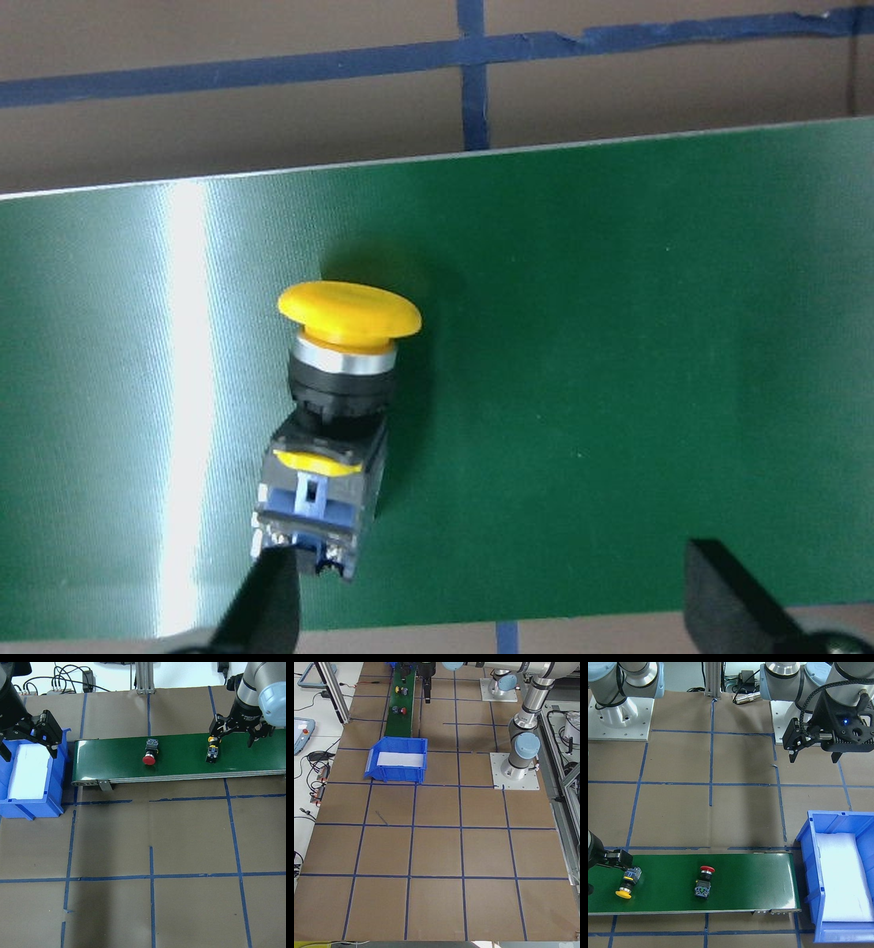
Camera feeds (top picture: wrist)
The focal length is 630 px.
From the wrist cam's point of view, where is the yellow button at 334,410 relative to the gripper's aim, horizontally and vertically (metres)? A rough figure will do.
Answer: You'd go 0.04 m to the left and 0.03 m up.
